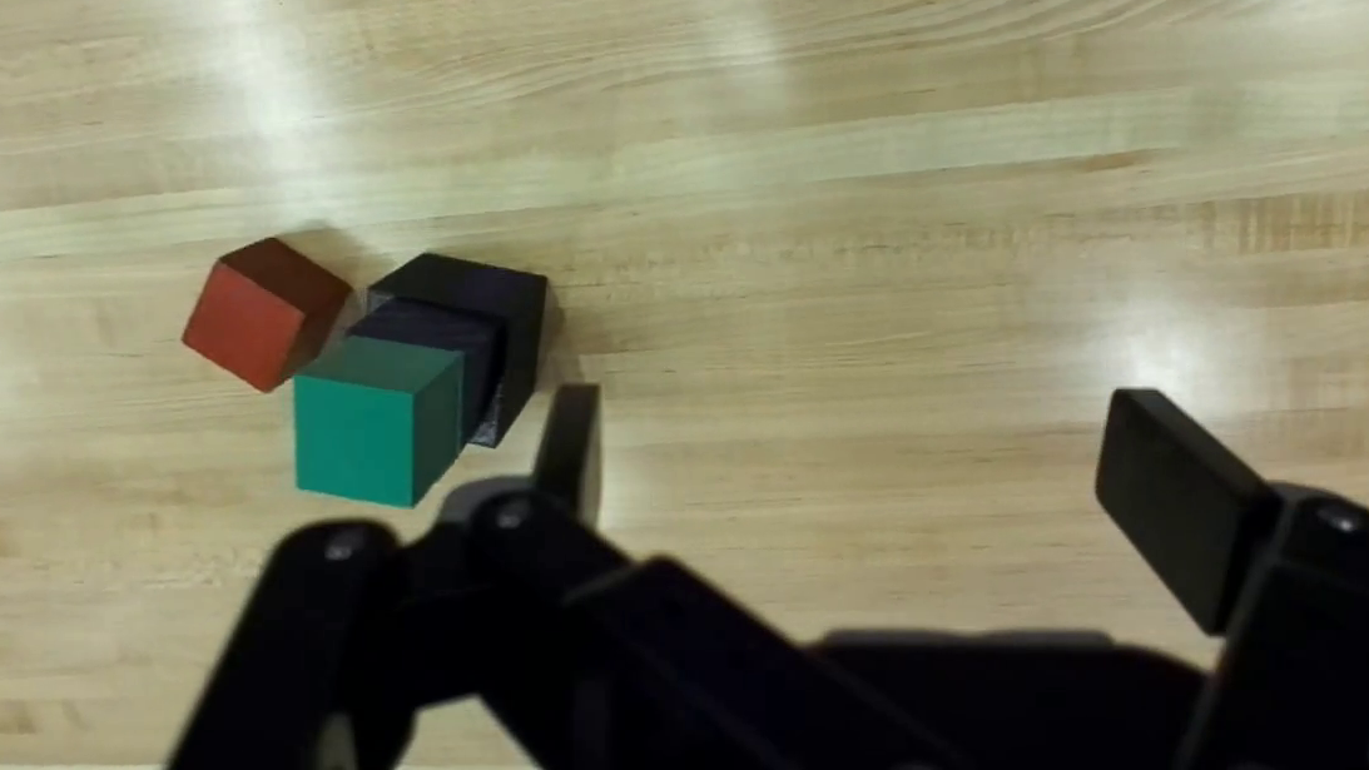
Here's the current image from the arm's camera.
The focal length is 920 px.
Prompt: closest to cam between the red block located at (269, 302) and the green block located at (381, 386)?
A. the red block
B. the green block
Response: B

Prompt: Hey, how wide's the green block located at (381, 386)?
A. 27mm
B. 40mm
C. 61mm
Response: C

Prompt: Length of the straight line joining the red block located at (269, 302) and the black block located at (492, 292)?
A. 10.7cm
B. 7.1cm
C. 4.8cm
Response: A

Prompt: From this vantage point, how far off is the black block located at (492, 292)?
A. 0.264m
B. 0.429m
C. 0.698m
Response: B

